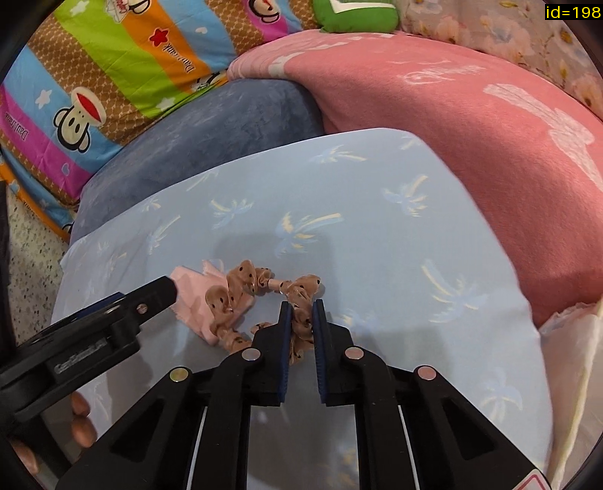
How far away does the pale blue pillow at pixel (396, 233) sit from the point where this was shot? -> around 16.0 centimetres
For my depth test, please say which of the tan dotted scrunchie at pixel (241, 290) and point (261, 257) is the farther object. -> point (261, 257)
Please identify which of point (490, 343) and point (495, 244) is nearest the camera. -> point (490, 343)
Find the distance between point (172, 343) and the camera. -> around 15.2 centimetres
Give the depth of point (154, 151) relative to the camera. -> around 42.5 centimetres
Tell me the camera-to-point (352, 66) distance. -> around 29.7 centimetres
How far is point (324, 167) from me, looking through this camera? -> around 21.7 centimetres
